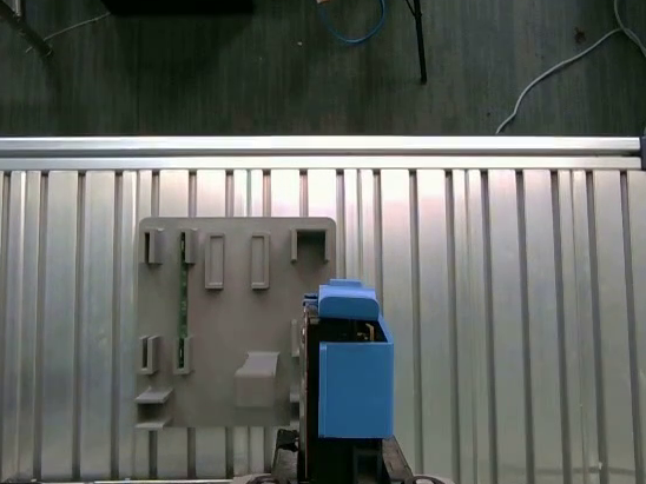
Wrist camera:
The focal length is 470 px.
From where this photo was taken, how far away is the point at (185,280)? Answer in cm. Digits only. 47.3
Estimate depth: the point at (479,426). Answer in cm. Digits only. 49.4
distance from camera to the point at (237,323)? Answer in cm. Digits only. 47.9
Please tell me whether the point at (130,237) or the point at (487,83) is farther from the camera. point at (487,83)
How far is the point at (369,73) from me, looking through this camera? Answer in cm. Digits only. 138.2
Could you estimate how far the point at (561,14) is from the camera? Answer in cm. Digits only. 144.3
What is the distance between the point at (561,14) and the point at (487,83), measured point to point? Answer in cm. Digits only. 32.6
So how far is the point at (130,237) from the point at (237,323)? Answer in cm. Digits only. 14.6
